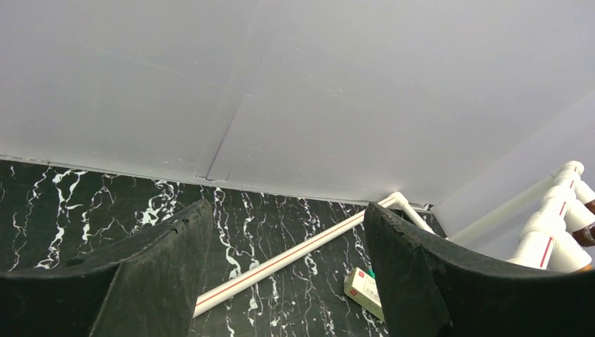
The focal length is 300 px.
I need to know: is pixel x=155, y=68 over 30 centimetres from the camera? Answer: Yes
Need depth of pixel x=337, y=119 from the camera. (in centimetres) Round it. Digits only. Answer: 62
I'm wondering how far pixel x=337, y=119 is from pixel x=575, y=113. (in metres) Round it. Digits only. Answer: 0.62
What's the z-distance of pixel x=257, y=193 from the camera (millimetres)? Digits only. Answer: 703
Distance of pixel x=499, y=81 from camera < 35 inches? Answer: Yes
